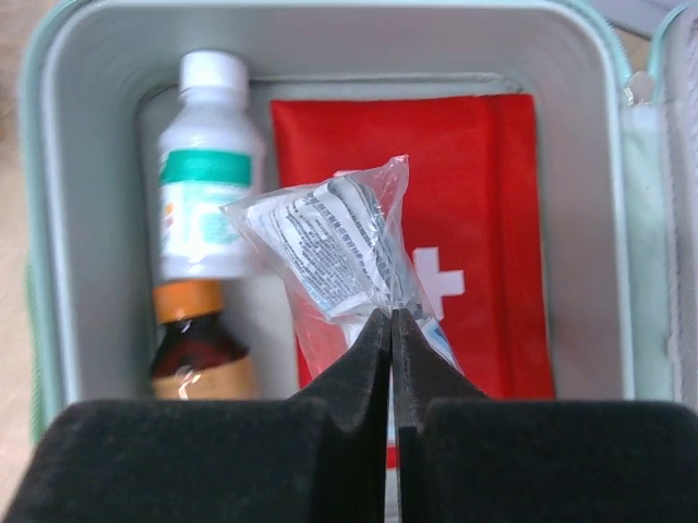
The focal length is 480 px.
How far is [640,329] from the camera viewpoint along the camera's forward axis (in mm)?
185

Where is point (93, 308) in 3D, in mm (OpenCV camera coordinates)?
(-95, 18, 187)

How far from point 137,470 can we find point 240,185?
18.5 cm

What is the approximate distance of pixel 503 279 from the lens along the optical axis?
0.235m

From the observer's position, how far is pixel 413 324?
124mm

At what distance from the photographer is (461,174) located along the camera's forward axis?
0.236 meters

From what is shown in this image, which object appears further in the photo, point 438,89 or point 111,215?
point 438,89

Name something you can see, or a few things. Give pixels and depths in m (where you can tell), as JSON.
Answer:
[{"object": "clear plastic packet", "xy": [335, 245]}, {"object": "brown bottle", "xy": [192, 349], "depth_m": 0.211}, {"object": "white bottle", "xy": [204, 174], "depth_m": 0.204}, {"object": "red first-aid pouch", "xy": [491, 197], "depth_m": 0.236}]

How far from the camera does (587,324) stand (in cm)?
21.1

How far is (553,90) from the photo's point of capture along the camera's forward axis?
22.4 cm

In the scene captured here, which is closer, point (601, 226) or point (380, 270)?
point (380, 270)

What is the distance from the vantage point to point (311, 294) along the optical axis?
0.159 m

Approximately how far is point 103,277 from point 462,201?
163mm

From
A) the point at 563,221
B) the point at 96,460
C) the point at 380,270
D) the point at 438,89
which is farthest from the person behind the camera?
the point at 438,89

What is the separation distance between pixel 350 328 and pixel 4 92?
0.222 metres

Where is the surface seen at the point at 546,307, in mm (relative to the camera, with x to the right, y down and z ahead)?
(106, 25, 244)

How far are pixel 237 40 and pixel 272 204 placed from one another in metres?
0.091

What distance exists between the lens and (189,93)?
21.3cm
